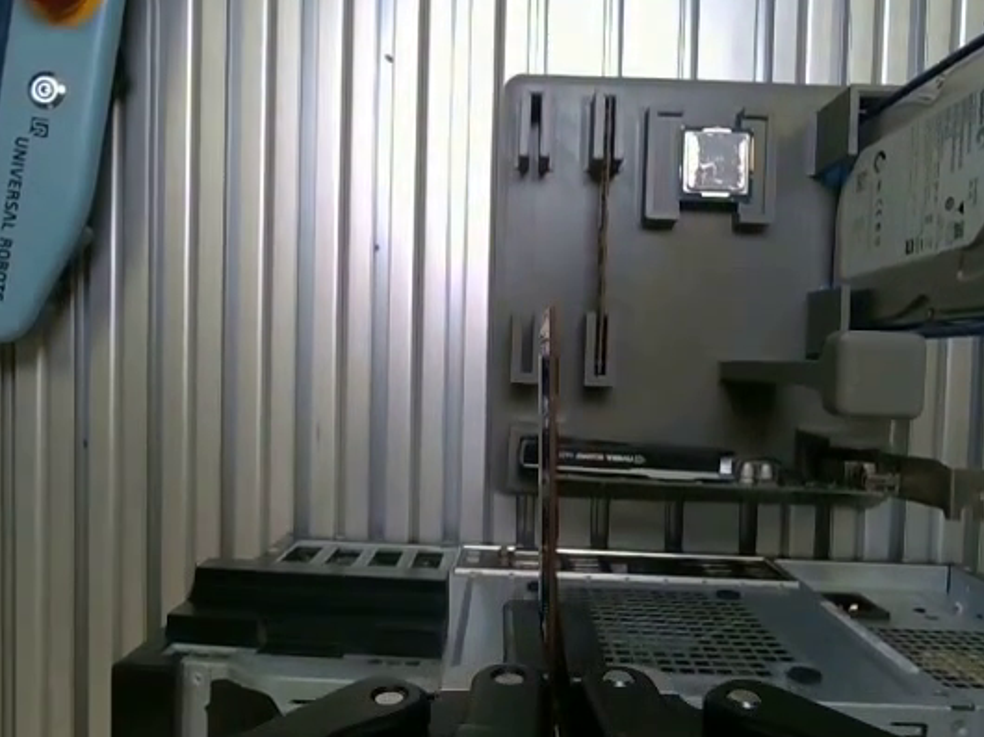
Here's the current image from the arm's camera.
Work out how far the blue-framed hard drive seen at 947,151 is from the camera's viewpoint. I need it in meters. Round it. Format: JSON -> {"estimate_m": 0.28}
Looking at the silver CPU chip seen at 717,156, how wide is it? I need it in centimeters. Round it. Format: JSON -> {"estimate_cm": 3}
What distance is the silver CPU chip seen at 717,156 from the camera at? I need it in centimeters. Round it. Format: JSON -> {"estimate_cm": 36}
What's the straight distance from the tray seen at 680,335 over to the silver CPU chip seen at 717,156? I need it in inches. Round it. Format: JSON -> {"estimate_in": 4}
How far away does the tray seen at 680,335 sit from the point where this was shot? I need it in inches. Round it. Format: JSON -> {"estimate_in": 15}
